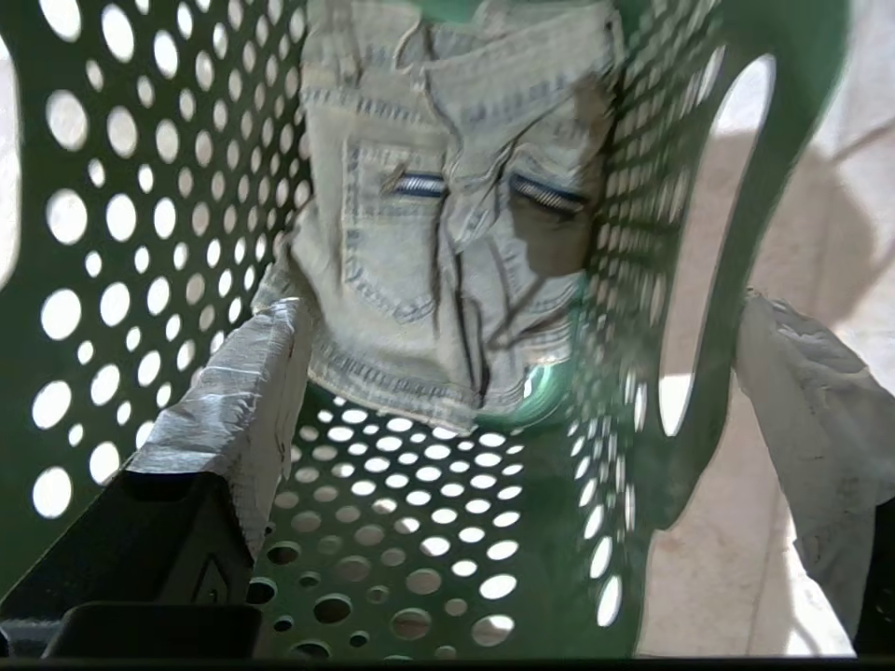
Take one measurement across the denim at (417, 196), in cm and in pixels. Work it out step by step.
Physical size ≈ 19.7 cm
Endpoints: (313, 178), (588, 227)
Apparent size = √((588 - 313)² + (227 - 178)²) = 279 px
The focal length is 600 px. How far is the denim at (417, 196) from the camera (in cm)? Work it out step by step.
Distance = focal length × physical size / apparent size = 600 × 19.7 / 279 = 42.4 cm
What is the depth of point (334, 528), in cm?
34.5
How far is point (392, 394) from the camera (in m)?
0.444
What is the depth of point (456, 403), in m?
0.438
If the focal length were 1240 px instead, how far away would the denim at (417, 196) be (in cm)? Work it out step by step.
Distance = focal length × physical size / apparent size = 1240 × 19.7 / 279 = 87.6 cm
